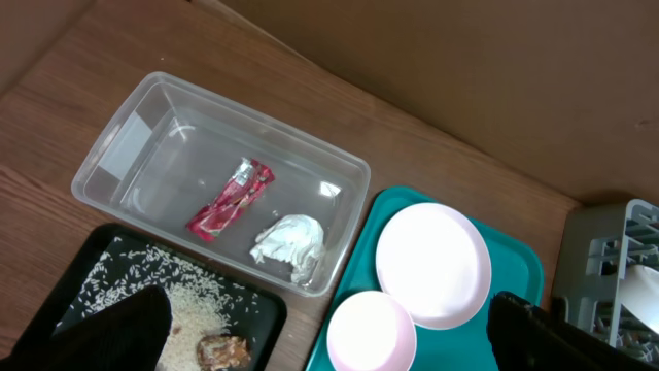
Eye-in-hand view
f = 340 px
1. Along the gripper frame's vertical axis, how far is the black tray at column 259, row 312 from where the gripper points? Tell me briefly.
The gripper should go 288 millimeters down.
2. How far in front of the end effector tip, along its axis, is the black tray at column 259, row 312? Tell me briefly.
Approximately 267 millimeters.
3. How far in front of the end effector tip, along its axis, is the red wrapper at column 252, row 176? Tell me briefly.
Approximately 365 millimeters.
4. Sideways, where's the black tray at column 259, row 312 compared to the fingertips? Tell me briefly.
Close to 98 millimeters to the left.
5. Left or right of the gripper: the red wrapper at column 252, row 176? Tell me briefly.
Left, judging by the image.
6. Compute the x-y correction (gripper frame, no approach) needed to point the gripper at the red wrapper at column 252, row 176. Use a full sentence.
The gripper should go 112 millimeters to the left and 126 millimeters down.
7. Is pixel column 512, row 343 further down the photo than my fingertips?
Yes.
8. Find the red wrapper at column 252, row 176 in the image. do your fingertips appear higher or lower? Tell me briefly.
In the image, the fingertips appear lower than the red wrapper at column 252, row 176.
